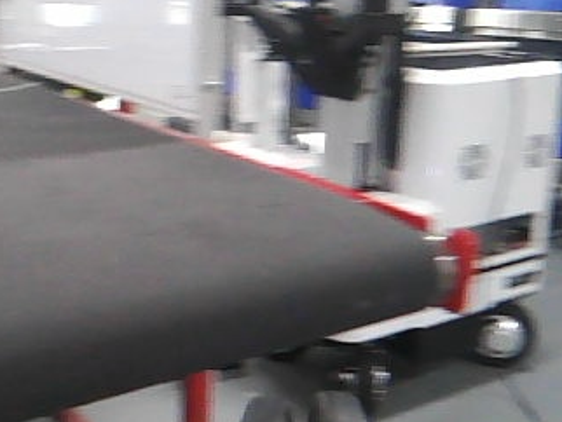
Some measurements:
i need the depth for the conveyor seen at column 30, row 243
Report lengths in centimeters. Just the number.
88.3
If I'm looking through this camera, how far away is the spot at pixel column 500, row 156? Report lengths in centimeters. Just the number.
213.6
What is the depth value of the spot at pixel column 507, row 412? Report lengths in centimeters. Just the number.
215.6
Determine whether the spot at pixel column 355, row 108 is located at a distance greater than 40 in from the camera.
Yes.
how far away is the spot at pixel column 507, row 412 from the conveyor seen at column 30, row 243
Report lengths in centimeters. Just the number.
159.0
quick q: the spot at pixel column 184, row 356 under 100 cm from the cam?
Yes.
